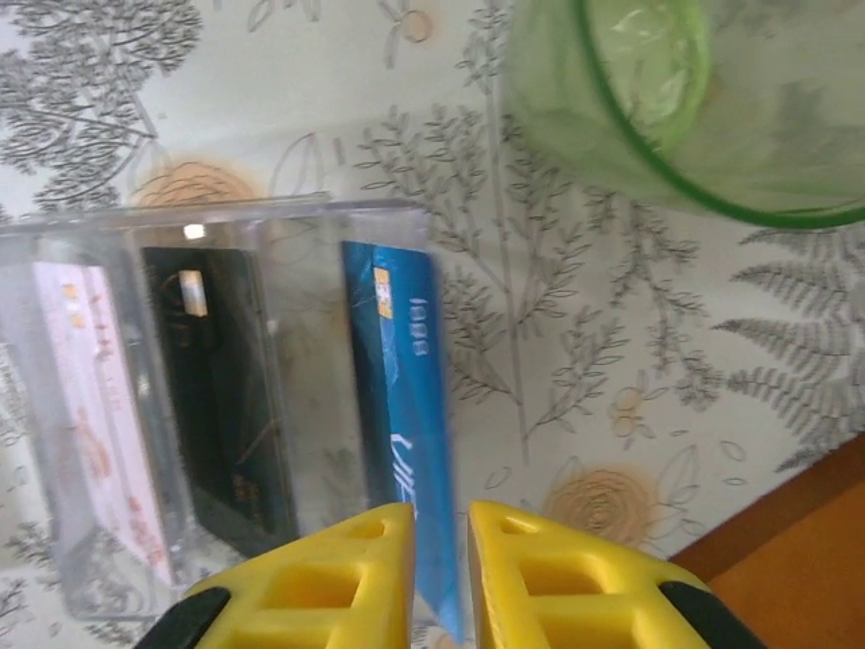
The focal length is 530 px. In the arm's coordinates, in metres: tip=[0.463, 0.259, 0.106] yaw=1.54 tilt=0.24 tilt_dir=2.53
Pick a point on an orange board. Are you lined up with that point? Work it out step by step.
Orange board: at (798, 555)
Going straight down, the gripper lands at: (429, 469)
Offset right in the picture ≈ 0.142 m
Offset up in the picture ≈ -0.075 m
Picture right, in the arm's axes = (cos(yaw), sin(yaw)) = (cos(1.54), sin(1.54)) = (0.031, 1.000)
Picture up, in the arm's axes = (-sin(yaw), cos(yaw)) = (-1.000, 0.031)
Move = offset right × picture right + offset up × picture up = 0.142 × (0.031, 1.000) + (-0.075) × (-1.000, 0.031) = (0.079, 0.140) m
Goal = tip + move = (0.463, 0.259) + (0.079, 0.140) = (0.542, 0.399) m
Distance to move = √(0.079² + 0.140²) = 0.161 m
Lined up (within 0.02 m)? 0.161 ≥ 0.02, so no
